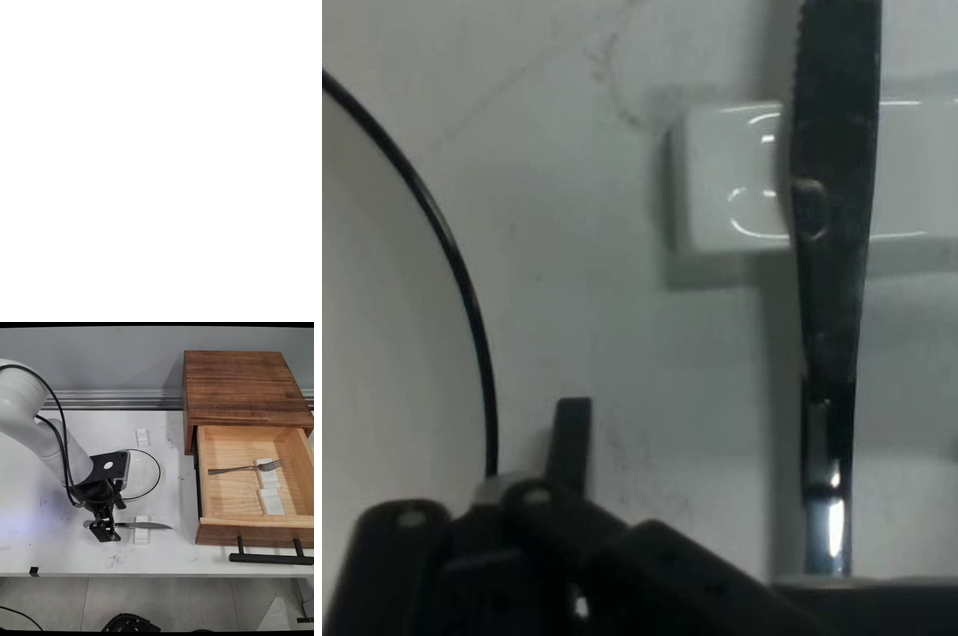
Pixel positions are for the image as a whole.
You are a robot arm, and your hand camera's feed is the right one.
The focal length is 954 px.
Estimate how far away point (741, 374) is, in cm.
20.1
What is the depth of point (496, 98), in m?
0.204
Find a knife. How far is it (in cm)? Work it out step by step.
Position in the image: (835, 239)
Opposite edges: (790, 222), (871, 227)
Apparent size = √((871 - 790)² + (227 - 222)²) = 81 px
Real size ≈ 1.6 cm
Depth = focal length · real size / apparent size = 954 · 1.6 / 81 = 18.8 cm
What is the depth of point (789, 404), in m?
0.201
